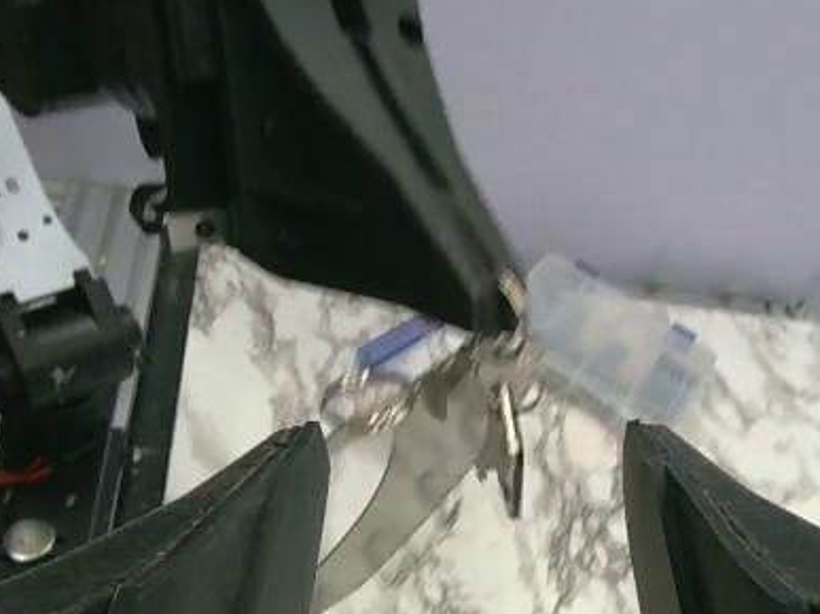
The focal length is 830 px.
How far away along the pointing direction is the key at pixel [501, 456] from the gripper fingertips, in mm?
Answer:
25 mm
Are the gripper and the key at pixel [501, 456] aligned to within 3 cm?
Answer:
no
